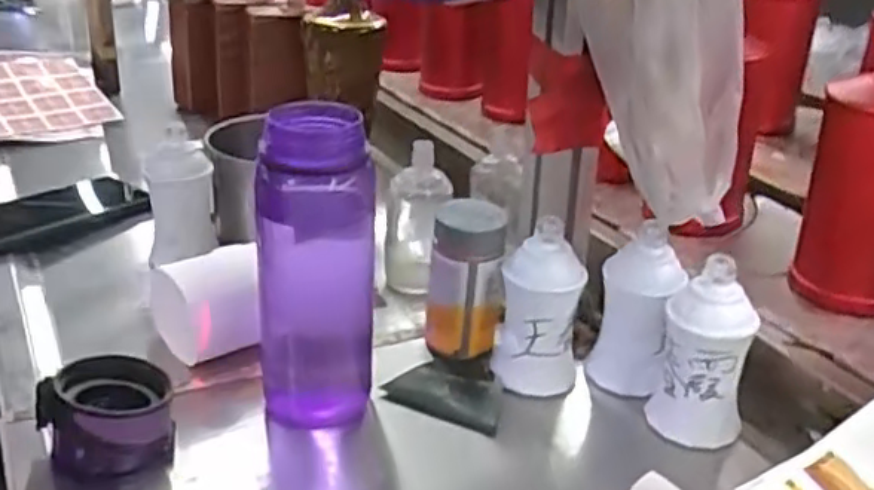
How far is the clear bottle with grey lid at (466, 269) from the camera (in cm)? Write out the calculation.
Edge pixels: (472, 197), (458, 359)
Actual size ≈ 11.7 cm
Apparent size = √((472 − 458)² + (359 − 197)²) = 163 px
Focal length ≈ 870 px
Depth = focal length × actual size / apparent size = 870 × 11.7 / 163 = 62.4 cm
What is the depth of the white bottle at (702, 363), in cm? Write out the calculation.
Edge pixels: (728, 254), (686, 447)
Actual size ≈ 12.5 cm
Apparent size = √((728 − 686)² + (447 − 254)²) = 198 px
Depth = focal length × actual size / apparent size = 870 × 12.5 / 198 = 54.9 cm
